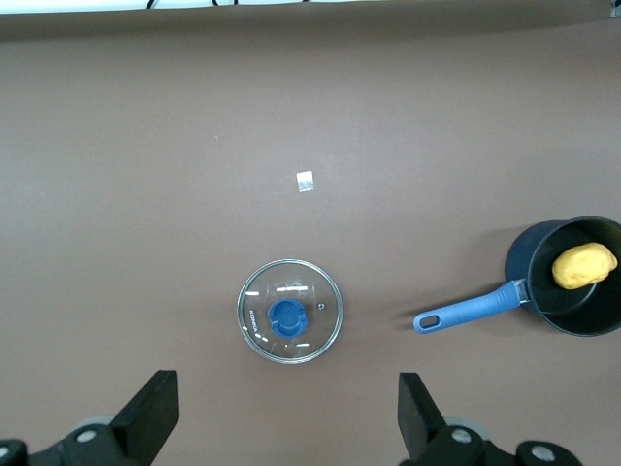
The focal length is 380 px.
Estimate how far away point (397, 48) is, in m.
0.595
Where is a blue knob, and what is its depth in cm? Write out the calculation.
Pixel: (287, 313)
Opposite edges: (283, 299), (293, 336)
Apparent span = √((293 - 283)² + (336 - 299)²) = 38 px
Real span ≈ 6.0 cm
Distance = focal length × real span / apparent span = 380 × 6.0 / 38 = 60.0 cm
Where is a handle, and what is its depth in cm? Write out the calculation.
Pixel: (501, 300)
Opposite edges: (416, 329), (519, 292)
Apparent span = √((519 - 416)² + (329 - 292)²) = 109 px
Real span ≈ 15.9 cm
Distance = focal length × real span / apparent span = 380 × 15.9 / 109 = 55.4 cm
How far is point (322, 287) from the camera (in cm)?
61.4
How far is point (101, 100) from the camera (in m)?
0.609
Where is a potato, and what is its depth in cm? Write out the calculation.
Pixel: (585, 264)
Opposite edges: (578, 245), (589, 284)
Apparent span = √((589 - 578)² + (284 - 245)²) = 41 px
Real span ≈ 5.8 cm
Distance = focal length × real span / apparent span = 380 × 5.8 / 41 = 53.8 cm
